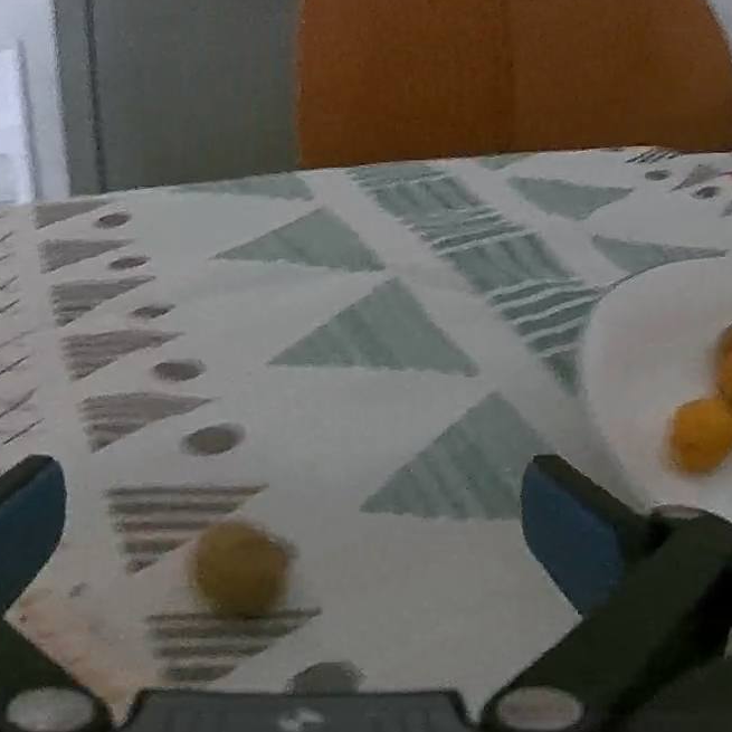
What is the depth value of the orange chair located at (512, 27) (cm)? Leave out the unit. 74.8
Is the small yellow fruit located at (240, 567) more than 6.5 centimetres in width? no
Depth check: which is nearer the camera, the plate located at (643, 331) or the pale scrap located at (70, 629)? pale scrap
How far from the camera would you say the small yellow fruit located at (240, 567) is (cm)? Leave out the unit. 21.2
